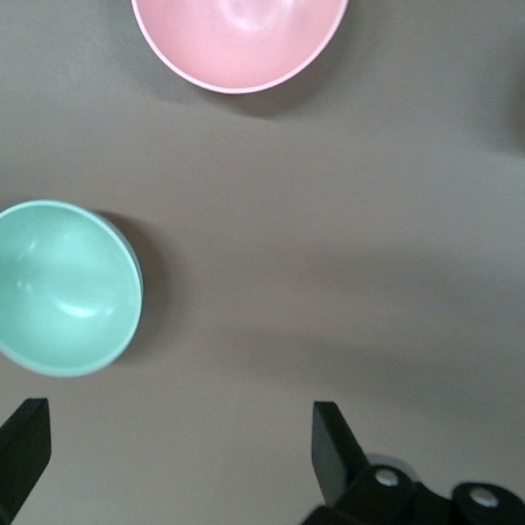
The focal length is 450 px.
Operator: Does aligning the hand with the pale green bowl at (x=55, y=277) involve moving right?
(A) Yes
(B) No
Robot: B
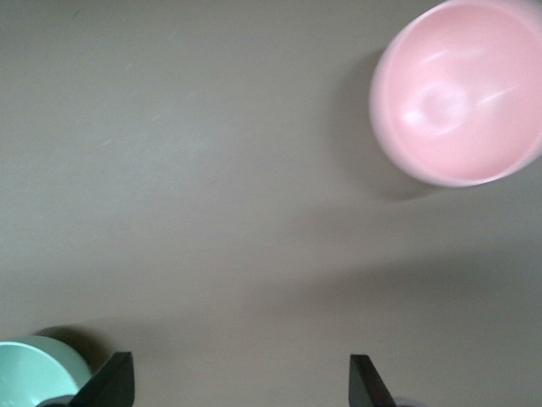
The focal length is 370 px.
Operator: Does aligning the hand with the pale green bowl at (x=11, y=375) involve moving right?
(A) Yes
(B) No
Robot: B
